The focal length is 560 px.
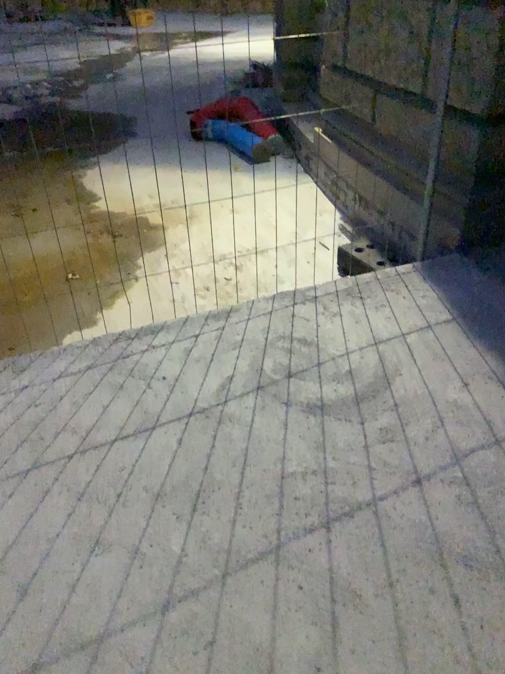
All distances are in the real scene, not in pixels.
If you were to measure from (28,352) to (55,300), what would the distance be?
50 centimetres

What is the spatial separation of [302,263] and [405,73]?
1.21m

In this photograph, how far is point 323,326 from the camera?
2391mm

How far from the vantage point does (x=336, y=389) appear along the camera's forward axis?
6.74 feet

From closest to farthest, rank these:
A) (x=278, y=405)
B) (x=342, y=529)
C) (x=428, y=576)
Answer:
(x=428, y=576)
(x=342, y=529)
(x=278, y=405)

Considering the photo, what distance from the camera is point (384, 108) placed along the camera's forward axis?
3391 millimetres

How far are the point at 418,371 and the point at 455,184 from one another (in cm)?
126

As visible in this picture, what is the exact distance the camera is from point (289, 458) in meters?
1.79

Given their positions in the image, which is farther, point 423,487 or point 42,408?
point 42,408

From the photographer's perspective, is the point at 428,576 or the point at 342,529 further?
the point at 342,529

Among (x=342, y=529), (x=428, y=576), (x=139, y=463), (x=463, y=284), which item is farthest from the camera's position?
(x=463, y=284)

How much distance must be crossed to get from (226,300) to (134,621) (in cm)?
195

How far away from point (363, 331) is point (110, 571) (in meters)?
1.36

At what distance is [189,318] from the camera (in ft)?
8.41

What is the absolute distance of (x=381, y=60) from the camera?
11.1 feet

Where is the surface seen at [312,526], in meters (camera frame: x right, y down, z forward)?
(0.17, 0.55, 1.57)

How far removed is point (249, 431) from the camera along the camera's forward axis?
190cm

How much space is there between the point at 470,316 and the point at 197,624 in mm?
1668

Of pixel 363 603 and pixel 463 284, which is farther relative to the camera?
pixel 463 284

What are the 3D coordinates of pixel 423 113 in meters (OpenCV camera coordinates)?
(0.91, -1.14, 2.94)

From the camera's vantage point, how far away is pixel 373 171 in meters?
3.62

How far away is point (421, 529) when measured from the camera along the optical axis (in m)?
1.54

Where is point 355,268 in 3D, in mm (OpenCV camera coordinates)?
(625, -368, 3365)
